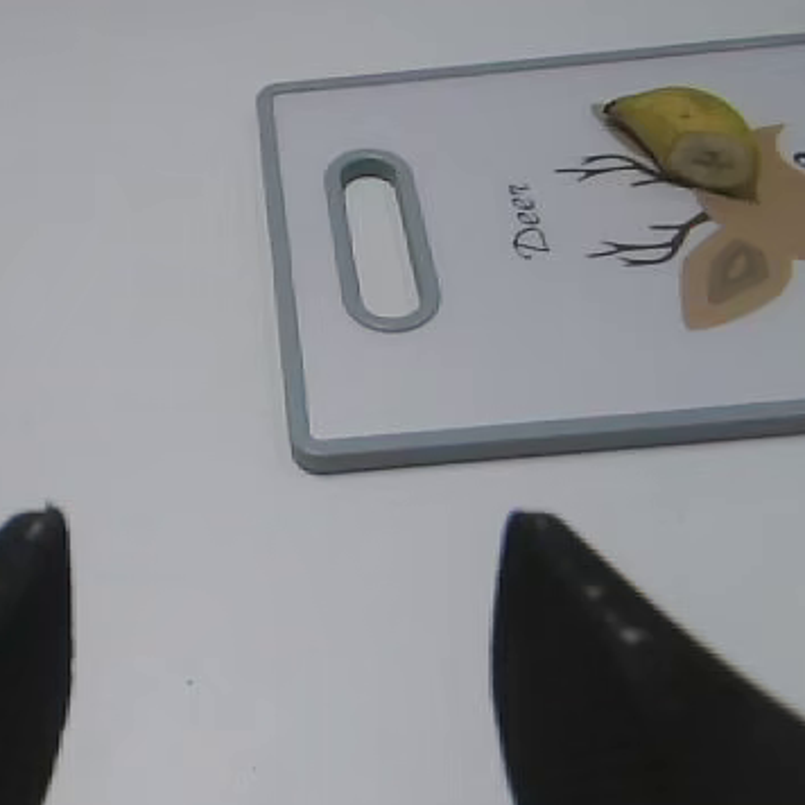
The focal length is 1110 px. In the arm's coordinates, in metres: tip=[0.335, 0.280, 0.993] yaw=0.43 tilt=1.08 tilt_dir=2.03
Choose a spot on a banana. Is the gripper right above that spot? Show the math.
Banana: pixel (690, 130)
Where the gripper would land: below the image
Error right in the image ≈ 0.168 m
Error up in the image ≈ 0.319 m
Image right, in the arm's axes = (cos(yaw), sin(yaw)) = (cos(0.43), sin(0.43)) = (0.909, 0.417)
Image up, in the arm's axes = (-sin(yaw), cos(yaw)) = (-0.417, 0.909)
Move = error right × image right + error up × image up = 0.168 × (0.909, 0.417) + 0.319 × (-0.417, 0.909) = (0.020, 0.360) m
Goal = tip + move = (0.335, 0.280) + (0.020, 0.360) = (0.355, 0.640) m
Distance to move = √(0.020² + 0.360²) = 0.361 m
Lined up (within 0.02 m)? 0.361 ≥ 0.02, so no
